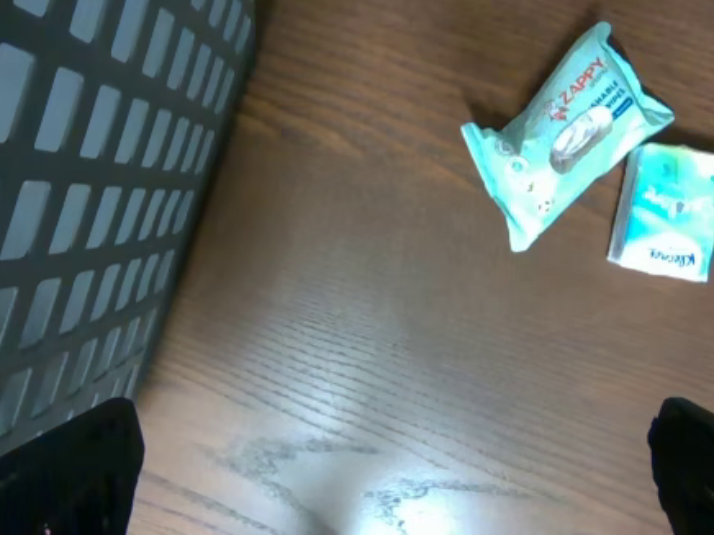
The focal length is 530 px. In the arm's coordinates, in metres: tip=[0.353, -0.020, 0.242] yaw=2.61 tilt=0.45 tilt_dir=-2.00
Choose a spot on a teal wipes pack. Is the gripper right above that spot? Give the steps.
Teal wipes pack: pixel (591, 115)
Going straight down, the gripper lands at: (408, 291)
Gap right in the picture: about 0.102 m
Gap up in the picture: about 0.104 m
Picture right, in the arm's axes = (cos(yaw), sin(yaw)) = (cos(2.61), sin(2.61)) = (-0.862, 0.507)
Picture up, in the arm's axes = (-sin(yaw), cos(yaw)) = (-0.507, -0.862)
Move = gap right * picture right + gap up * picture up = 0.102 * (-0.862, 0.507) + 0.104 * (-0.507, -0.862) = (-0.141, -0.038) m
New position = tip + move = (0.353, -0.020) + (-0.141, -0.038) = (0.212, -0.058) m
Distance to move = sqrt((-0.141)^2 + (-0.038)^2) = 0.146 m
Lined up (within 0.02 m)? 0.146 >= 0.02, so no
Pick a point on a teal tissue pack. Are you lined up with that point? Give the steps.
Teal tissue pack: pixel (675, 182)
Going straight down, the gripper lands at: (408, 291)
Gap right in the picture: about 0.153 m
Gap up in the picture: about 0.068 m
Picture right, in the arm's axes = (cos(yaw), sin(yaw)) = (cos(2.61), sin(2.61)) = (-0.862, 0.507)
Picture up, in the arm's axes = (-sin(yaw), cos(yaw)) = (-0.507, -0.862)
Move = gap right * picture right + gap up * picture up = 0.153 * (-0.862, 0.507) + 0.068 * (-0.507, -0.862) = (-0.166, 0.019) m
New position = tip + move = (0.353, -0.020) + (-0.166, 0.019) = (0.187, -0.001) m
Distance to move = sqrt((-0.166)^2 + 0.019^2) = 0.167 m
Lined up (within 0.02 m)? 0.167 >= 0.02, so no
